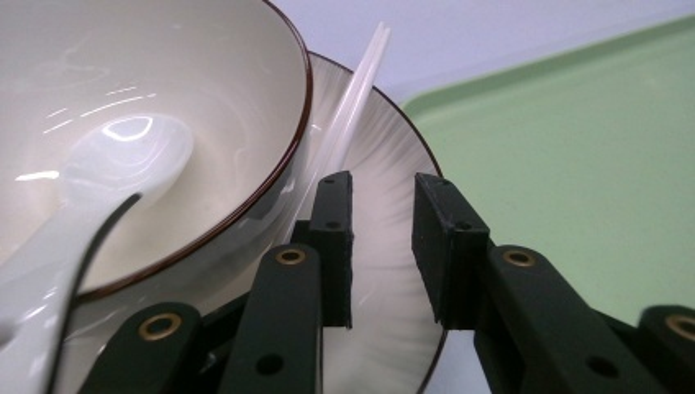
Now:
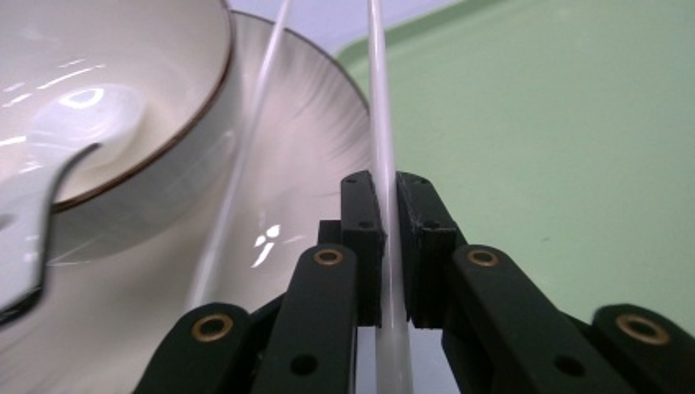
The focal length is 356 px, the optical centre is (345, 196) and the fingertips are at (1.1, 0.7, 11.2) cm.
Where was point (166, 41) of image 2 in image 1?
[228, 77]
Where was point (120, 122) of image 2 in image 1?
[166, 158]
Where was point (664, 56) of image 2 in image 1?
out of view
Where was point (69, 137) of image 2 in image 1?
[109, 174]
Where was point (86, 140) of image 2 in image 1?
[127, 179]
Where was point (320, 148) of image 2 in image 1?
[377, 211]
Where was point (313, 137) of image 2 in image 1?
[371, 196]
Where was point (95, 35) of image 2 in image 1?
[152, 63]
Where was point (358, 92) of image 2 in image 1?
[427, 150]
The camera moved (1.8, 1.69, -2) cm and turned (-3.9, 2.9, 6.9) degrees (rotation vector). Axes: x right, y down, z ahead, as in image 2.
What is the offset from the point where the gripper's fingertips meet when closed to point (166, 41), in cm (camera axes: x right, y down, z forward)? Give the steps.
Same point in image 1: (228, 77)
Lens distortion: small
With the camera's turn undone = (228, 77) rotated by (3.9, -2.9, -6.9) degrees = (189, 64)
Shift in x = 189 - 166 = 23 px
Pixels from centre = 189 - 345 = -156 px
Depth = (focal length * move right - pixels from centre * move ahead) / shift = (356 * 1.8 - (-156) * (-2)) / 23 = (640.8 - 312) / 23 = 328.8 / 23 = 14.3 cm
Right of the camera = (x - centre x) * depth / focal length = (166 - 345) * 14.3 / 356 = -7.2 cm
Down from the camera = (y - centre y) * depth / focal length = (41 - 196) * 14.3 / 356 = -6.2 cm
Offset = (right, down, depth) - fingertips = (-7.2, -6.2, 14.3) - (1.1, 0.7, 11.2) = (-8.3, -6.9, 3.1) cm
If I closed now, would that point be between the fingertips? no
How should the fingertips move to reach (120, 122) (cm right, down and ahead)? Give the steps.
Same point in image 1: (166, 158)
Lens distortion: small
With the camera's turn undone = (166, 158) rotated by (3.9, -2.9, -6.9) degrees = (136, 156)
Shift in y = 156 - 122 = 34 px
Pixels from centre = 156 - 196 = -40 px
Depth = (focal length * move down - pixels from centre * move ahead) / shift = (356 * 1.69 - (-40) * (-2)) / 34 = (601.64 - 80) / 34 = 521.64 / 34 = 15.3 cm
Right of the camera: about -9.8 cm
Down from the camera: about -3.2 cm
Offset = (right, down, depth) - fingertips = (-9.8, -3.2, 15.3) - (1.1, 0.7, 11.2) = (-10.9, -3.9, 4.1) cm
If I closed now, would that point be between the fingertips? no
